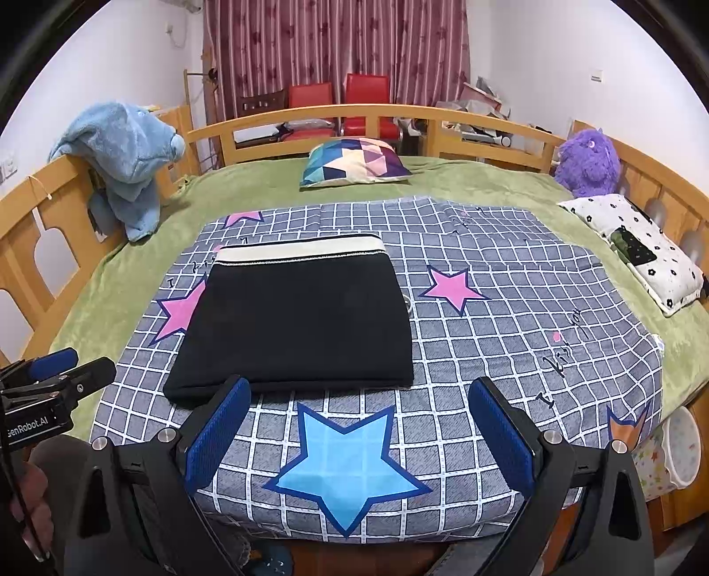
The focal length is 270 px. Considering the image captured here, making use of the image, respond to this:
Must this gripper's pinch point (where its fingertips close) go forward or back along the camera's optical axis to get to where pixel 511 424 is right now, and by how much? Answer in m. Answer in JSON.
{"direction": "back", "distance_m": 0.053}

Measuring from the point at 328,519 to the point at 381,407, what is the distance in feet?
0.478

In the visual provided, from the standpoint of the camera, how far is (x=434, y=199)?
70.3 cm

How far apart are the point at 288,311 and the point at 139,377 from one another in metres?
0.270

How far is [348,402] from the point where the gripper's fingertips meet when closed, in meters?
0.197

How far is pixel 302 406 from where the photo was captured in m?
0.302

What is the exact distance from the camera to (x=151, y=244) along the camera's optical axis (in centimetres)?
61.8

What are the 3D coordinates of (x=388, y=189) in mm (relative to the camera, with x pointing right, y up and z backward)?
(90, 347, -795)

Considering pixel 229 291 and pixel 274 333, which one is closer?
pixel 274 333

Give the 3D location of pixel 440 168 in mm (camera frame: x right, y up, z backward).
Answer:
(323, 532, -965)

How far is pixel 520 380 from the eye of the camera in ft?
1.034

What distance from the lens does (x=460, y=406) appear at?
0.298 meters

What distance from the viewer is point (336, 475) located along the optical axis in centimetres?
24.4

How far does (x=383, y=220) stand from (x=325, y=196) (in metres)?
0.232

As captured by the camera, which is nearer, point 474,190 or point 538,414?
point 538,414

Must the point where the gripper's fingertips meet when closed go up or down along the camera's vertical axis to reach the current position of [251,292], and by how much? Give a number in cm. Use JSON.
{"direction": "up", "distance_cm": 5.1}

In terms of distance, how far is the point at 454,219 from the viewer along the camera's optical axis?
25.19 inches

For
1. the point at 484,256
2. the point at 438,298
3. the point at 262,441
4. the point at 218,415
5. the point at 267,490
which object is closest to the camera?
the point at 218,415

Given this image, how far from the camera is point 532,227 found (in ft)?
2.094

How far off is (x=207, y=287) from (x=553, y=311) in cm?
61.3

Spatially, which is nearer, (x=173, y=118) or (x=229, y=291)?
(x=229, y=291)

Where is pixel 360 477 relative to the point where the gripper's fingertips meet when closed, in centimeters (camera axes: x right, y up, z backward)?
(0.0, -14.5, -11.3)

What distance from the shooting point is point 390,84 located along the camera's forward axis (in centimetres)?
178.1

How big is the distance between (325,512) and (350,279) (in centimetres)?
30.8

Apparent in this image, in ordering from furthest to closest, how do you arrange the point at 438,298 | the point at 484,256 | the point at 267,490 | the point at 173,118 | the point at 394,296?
the point at 173,118 > the point at 484,256 > the point at 438,298 > the point at 394,296 > the point at 267,490

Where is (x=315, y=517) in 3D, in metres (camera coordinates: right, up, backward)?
(-0.045, -0.222, -0.215)

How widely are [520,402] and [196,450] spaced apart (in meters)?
0.352
